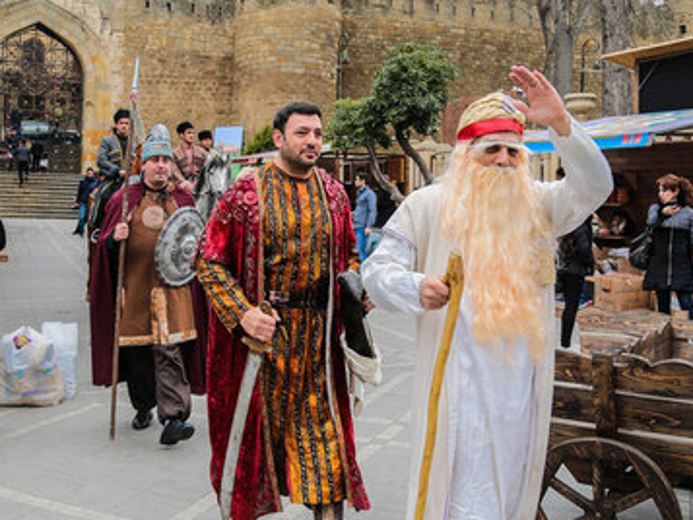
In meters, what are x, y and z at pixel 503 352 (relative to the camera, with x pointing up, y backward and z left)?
(-0.30, -2.48, -0.50)

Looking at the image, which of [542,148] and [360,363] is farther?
[542,148]

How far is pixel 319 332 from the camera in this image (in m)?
3.08

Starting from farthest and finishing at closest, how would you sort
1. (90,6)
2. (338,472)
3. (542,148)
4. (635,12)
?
(635,12) > (90,6) > (542,148) > (338,472)

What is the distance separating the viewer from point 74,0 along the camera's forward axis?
22.8 metres

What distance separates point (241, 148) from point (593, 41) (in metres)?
17.8

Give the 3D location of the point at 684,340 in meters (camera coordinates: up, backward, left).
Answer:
(-0.42, -4.17, -1.78)

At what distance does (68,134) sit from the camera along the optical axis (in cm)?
2385

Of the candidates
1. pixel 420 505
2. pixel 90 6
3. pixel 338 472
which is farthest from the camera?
pixel 90 6

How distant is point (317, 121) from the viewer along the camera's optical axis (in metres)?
3.09

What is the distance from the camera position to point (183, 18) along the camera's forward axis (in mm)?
24939

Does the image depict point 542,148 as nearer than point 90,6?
Yes

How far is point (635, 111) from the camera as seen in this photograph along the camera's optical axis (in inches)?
478

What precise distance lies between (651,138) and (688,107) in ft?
10.2

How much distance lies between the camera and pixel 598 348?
3492mm

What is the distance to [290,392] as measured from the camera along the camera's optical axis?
3042 millimetres

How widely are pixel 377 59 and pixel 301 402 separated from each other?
25832mm

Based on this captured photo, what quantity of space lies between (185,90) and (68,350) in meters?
20.9

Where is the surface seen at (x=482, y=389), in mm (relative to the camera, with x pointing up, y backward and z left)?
(-414, -2478, -432)

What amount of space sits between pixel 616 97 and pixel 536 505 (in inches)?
551

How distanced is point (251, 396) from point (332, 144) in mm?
15046

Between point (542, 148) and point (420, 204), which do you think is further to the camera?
point (542, 148)

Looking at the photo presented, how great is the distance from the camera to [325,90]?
2535cm
